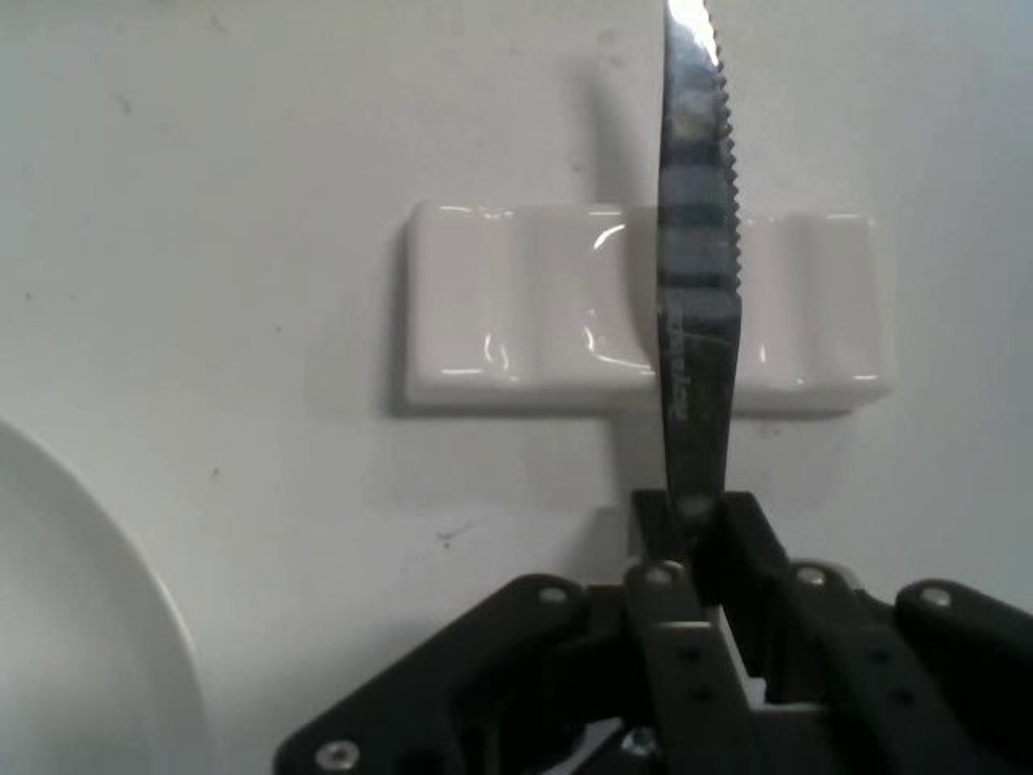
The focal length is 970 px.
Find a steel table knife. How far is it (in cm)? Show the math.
Location: (694, 275)
Edge pixels: (657, 255), (740, 255)
Apparent size = 740 − 657 = 83 px
Physical size ≈ 1.6 cm
Depth = focal length × physical size ÷ apparent size = 970 × 1.6 ÷ 83 = 18.7 cm
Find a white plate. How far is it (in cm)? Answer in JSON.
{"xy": [81, 614], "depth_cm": 18.8}
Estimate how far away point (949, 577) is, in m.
0.220
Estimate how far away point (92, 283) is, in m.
0.208
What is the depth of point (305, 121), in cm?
21.8
